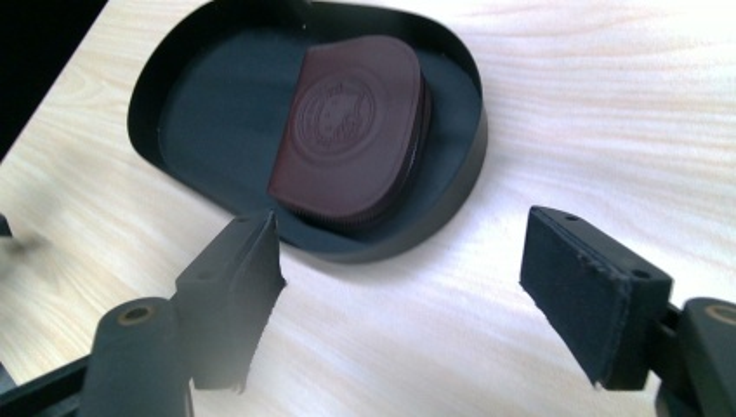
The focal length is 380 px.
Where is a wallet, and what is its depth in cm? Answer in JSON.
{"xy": [351, 131], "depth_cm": 20.8}
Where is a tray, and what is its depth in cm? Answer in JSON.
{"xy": [157, 82], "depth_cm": 33.2}
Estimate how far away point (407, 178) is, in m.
0.201
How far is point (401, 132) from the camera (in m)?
0.195
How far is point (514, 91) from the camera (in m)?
0.211
